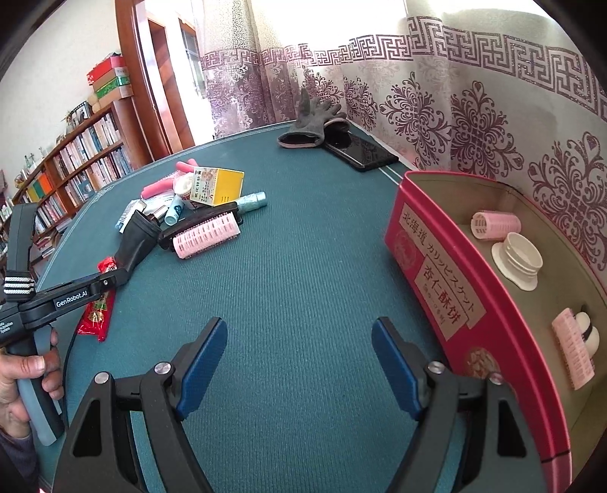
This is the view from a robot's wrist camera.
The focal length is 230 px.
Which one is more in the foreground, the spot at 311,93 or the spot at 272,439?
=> the spot at 272,439
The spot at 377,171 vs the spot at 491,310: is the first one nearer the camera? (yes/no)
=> no
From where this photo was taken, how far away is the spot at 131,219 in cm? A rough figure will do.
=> 23 cm
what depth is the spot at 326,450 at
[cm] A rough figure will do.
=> 10 cm
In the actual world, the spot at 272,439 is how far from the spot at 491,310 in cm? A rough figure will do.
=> 14 cm
